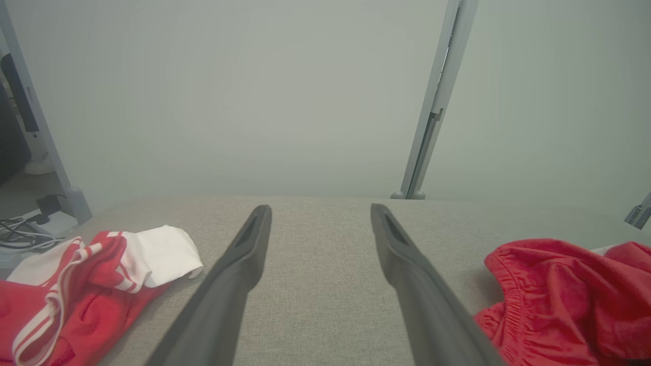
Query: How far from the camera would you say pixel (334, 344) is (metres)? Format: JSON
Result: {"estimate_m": 0.221}
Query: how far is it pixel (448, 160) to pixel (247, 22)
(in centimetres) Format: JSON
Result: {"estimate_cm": 66.0}
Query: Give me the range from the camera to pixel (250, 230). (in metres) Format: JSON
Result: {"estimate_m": 0.089}
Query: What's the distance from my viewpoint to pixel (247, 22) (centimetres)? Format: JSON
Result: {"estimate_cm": 53.8}
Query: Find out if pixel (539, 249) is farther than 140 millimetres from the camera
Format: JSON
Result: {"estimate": true}
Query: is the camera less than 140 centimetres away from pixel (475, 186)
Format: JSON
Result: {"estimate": true}
